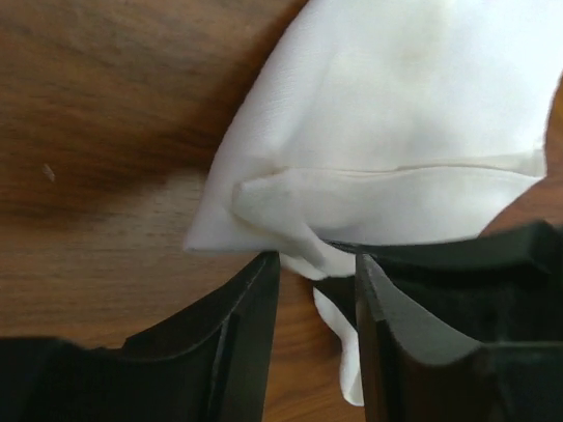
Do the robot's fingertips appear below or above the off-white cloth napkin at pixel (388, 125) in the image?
below
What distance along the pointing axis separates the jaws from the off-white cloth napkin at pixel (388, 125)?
about 3.8 inches
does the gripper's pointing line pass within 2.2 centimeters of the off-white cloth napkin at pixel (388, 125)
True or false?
false
